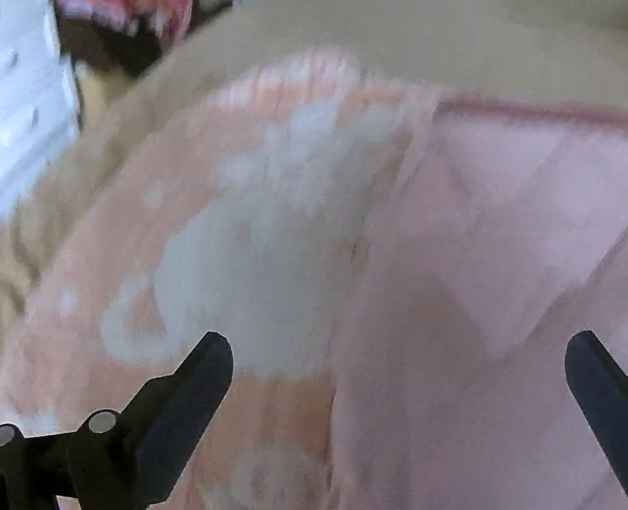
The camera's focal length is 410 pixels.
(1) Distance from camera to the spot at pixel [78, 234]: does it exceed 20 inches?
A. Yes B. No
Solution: B
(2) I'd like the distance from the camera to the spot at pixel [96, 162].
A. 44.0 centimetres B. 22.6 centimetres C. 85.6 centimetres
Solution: A
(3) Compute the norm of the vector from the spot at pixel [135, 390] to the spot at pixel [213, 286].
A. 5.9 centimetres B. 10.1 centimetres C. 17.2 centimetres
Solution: B
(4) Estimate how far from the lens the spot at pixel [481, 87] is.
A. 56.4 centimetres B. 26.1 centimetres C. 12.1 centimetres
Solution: A
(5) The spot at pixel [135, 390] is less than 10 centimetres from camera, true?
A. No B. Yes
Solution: A
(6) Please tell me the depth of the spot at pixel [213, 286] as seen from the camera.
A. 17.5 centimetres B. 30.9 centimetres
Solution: B
